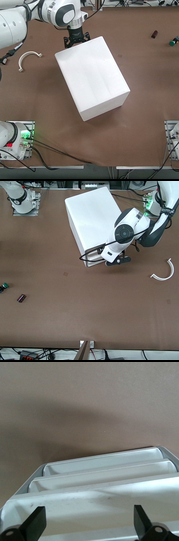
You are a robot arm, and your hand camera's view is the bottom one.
Which one is closer to the lens, point (165,378) or the drawer at pixel (102,502), in this image?
The drawer at pixel (102,502)
How far is point (57,473) beyond point (105,480) as seen from the camera, in cm?
8.5 centimeters
Could you check if point (127,507) is closer to the camera than 35 centimeters? True or false?
True
Depth of point (25,464) from the viewer, in cm?
36.9 centimeters
Please tell me whether point (113,435) or point (156,495) is farther from the camera.
Point (113,435)
Report the point-to-point distance between the drawer at pixel (102,502) and point (113,435). [cm]
16.3 centimeters
How far is point (165,378) located from point (25,464), in cm?
35.9 centimeters
